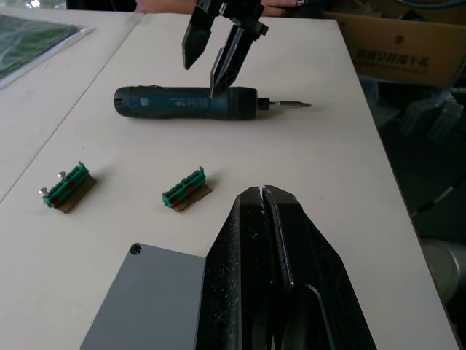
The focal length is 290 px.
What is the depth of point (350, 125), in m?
0.349
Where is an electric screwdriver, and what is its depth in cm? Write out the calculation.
Location: (149, 102)
Edge pixels: (113, 101), (309, 104)
Span in the image = sqrt((309 - 113)^2 + (104 - 101)^2) = 196 px
Physical span: about 24.1 cm
Depth = focal length * physical span / span in the image = 290 * 24.1 / 196 = 35.7 cm
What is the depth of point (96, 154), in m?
0.317
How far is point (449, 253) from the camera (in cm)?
32.9
